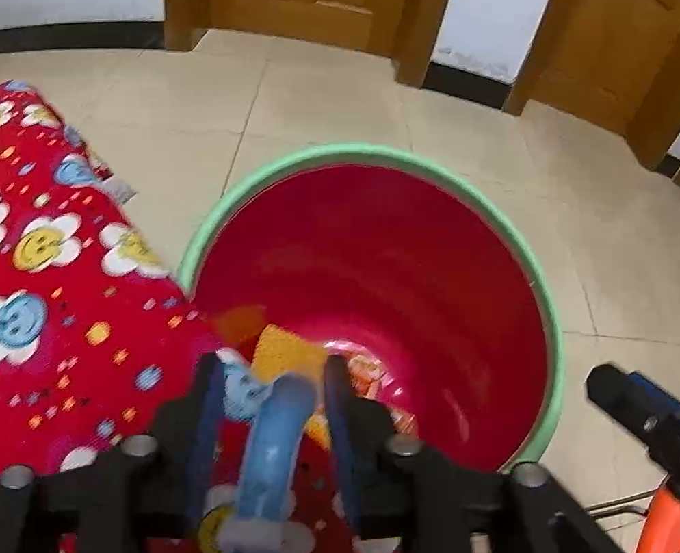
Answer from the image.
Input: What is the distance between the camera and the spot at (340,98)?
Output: 131.4 cm
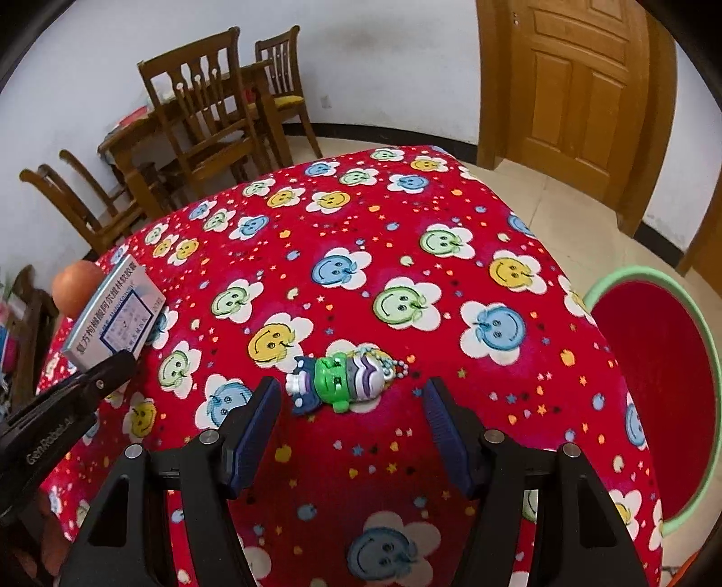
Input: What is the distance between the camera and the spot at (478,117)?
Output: 109.8 cm
